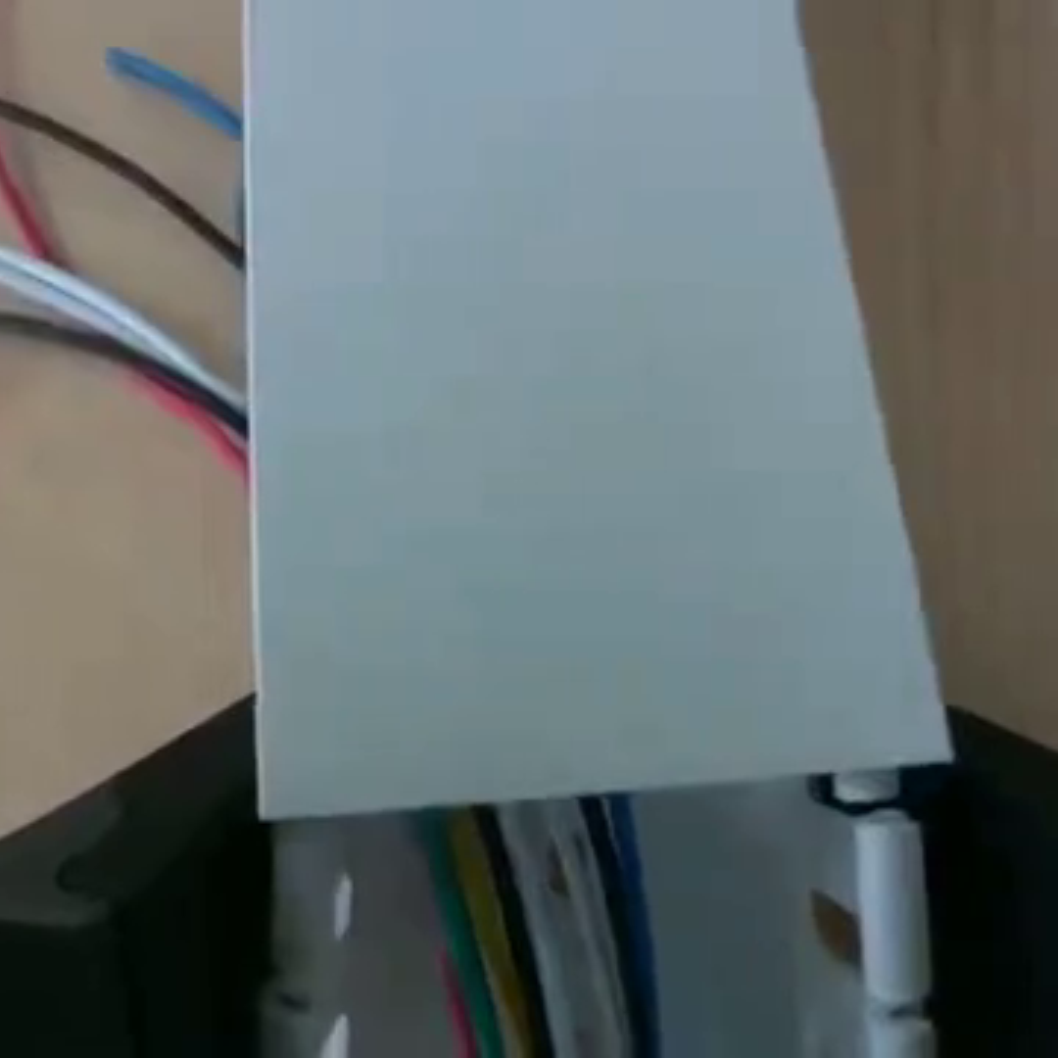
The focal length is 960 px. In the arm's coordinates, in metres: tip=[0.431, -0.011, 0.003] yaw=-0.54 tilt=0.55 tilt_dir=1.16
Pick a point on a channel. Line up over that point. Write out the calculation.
Channel: at (521, 912)
Where the gripper would land: (571, 703)
Gap right in the picture: about -0.006 m
Gap up in the picture: about -0.022 m
Picture right, in the arm's axes = (cos(yaw), sin(yaw)) = (cos(-0.54), sin(-0.54)) = (0.858, -0.514)
Picture up, in the arm's axes = (-sin(yaw), cos(yaw)) = (0.514, 0.858)
Move = gap right * picture right + gap up * picture up = -0.006 * (0.858, -0.514) + (-0.022) * (0.514, 0.858) = (-0.016, -0.016) m
Target = tip + move = (0.431, -0.011) + (-0.016, -0.016) = (0.415, -0.027) m
Length of the move = sqrt((-0.016)^2 + (-0.016)^2) = 0.023 m
Lined up to begin with (within 0.02 m)? 0.023 >= 0.02, so no
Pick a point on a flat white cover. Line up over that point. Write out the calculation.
Flat white cover: at (548, 412)
Where the gripper would land: (571, 703)
Gap right in the picture: about -0.001 m
Gap up in the picture: about 0.024 m
Picture right, in the arm's axes = (cos(yaw), sin(yaw)) = (cos(-0.54), sin(-0.54)) = (0.858, -0.514)
Picture up, in the arm's axes = (-sin(yaw), cos(yaw)) = (0.514, 0.858)
Move = gap right * picture right + gap up * picture up = -0.001 * (0.858, -0.514) + 0.024 * (0.514, 0.858) = (0.011, 0.021) m
Target = tip + move = (0.431, -0.011) + (0.011, 0.021) = (0.442, 0.010) m
Length of the move = sqrt(0.011^2 + 0.021^2) = 0.024 m
Lined up to begin with (within 0.02 m)? 0.024 >= 0.02, so no
